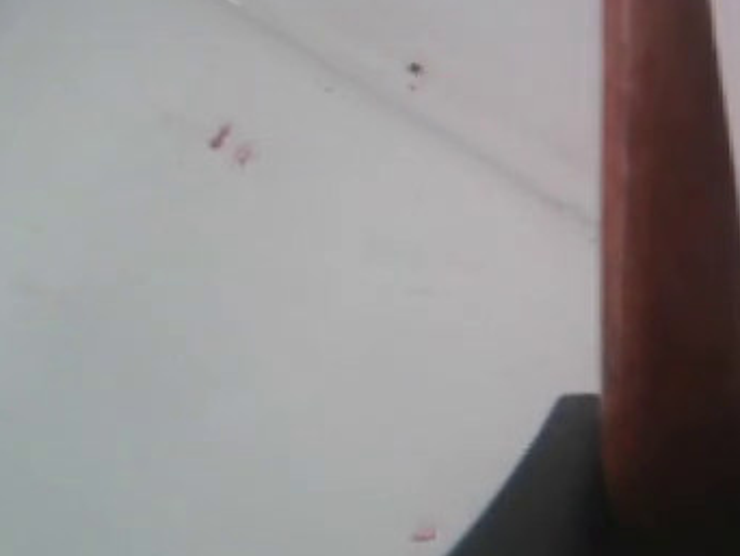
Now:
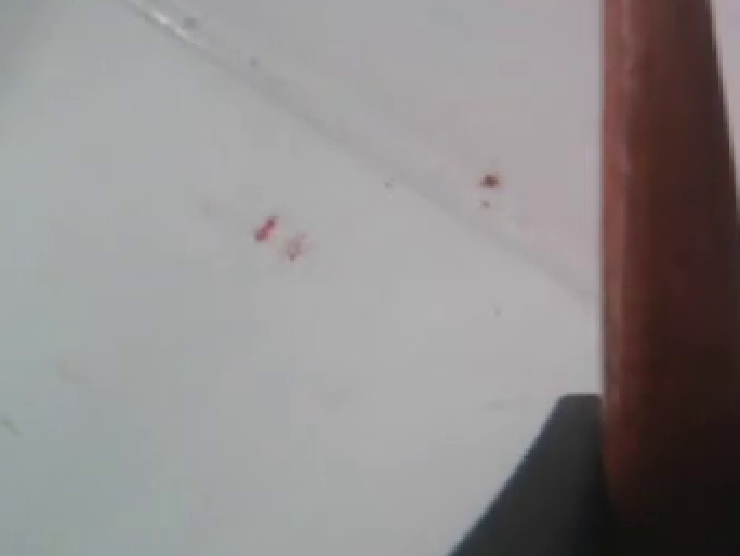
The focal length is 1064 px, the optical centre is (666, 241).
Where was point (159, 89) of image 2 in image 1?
[135, 2]
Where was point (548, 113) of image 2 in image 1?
[464, 9]
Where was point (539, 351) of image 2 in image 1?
[461, 225]
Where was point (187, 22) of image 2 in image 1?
out of view
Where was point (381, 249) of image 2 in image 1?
[324, 138]
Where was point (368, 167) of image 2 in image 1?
[314, 64]
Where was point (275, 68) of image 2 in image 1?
out of view
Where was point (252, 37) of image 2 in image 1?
out of view
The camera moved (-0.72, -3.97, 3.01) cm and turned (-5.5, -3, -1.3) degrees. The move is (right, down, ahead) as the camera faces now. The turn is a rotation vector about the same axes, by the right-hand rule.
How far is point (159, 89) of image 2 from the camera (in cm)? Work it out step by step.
In image 1: (135, 2)
Lens distortion: small
Corrected for the turn = (135, 2) rotated by (5.5, 3, 1.3) degrees = (196, -112)
Parallax in y = -112 − 89 = -201 px
Pixels from centre = -112 − 241 = -353 px
Depth = (focal length × move down − pixels from centre × move ahead) ÷ parallax = (1064 × (-3.97) − (-353) × 3.01) ÷ (-201) = (-4224.08 − (-1062.53)) ÷ (-201) = -3161.55 ÷ (-201) = 15.7 cm
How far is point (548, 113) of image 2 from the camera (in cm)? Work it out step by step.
In image 1: (464, 9)
Lens distortion: small
Corrected for the turn = (464, 9) rotated by (5.5, 3, 1.3) degrees = (523, -102)
Parallax in y = -102 − 113 = -215 px
Pixels from centre = -102 − 241 = -343 px
Depth = (focal length × move down − pixels from centre × move ahead) ÷ parallax = (1064 × (-3.97) − (-343) × 3.01) ÷ (-215) = (-4224.08 − (-1032.43)) ÷ (-215) = -3191.65 ÷ (-215) = 14.8 cm
